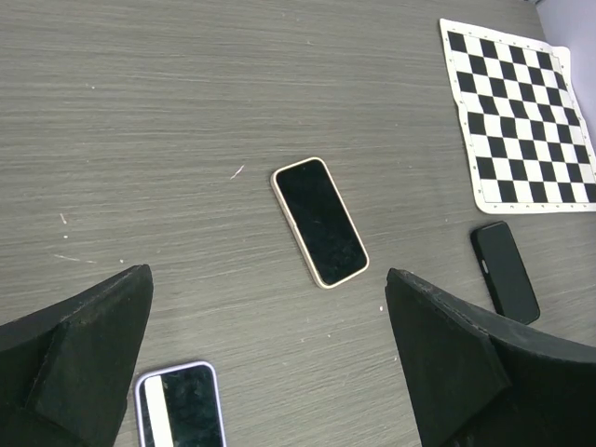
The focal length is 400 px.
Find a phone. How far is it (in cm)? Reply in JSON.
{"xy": [303, 185], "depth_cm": 48.0}
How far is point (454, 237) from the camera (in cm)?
56.9
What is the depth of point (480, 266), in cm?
57.4
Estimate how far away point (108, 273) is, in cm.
38.8
